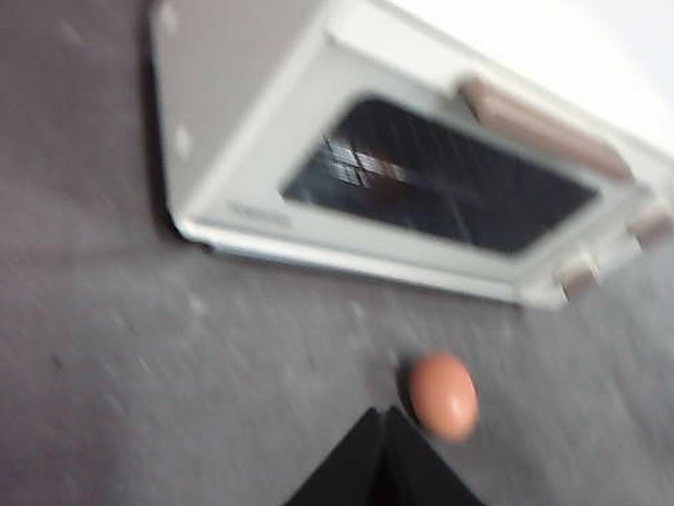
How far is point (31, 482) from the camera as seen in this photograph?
26.3 centimetres

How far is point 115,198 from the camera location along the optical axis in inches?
14.99

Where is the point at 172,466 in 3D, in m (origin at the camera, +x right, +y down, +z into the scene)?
(-0.079, 0.103, 0.300)

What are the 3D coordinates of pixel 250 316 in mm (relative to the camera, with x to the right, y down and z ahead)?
(-53, 40, 384)

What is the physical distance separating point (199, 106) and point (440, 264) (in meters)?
0.207

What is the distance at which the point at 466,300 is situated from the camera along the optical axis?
21.01 inches

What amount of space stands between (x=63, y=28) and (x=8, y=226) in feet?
0.608

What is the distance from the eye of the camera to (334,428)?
0.368m

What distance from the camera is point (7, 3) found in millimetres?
432

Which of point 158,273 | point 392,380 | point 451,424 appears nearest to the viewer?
point 158,273

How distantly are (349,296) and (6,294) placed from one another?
0.219m

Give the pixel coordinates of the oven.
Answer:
(415, 155)

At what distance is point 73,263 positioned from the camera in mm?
339

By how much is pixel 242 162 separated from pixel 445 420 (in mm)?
208

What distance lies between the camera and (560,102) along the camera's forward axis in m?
0.328

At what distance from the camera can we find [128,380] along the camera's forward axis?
31.5cm

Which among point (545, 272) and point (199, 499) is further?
point (545, 272)

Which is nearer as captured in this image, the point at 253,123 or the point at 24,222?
the point at 253,123
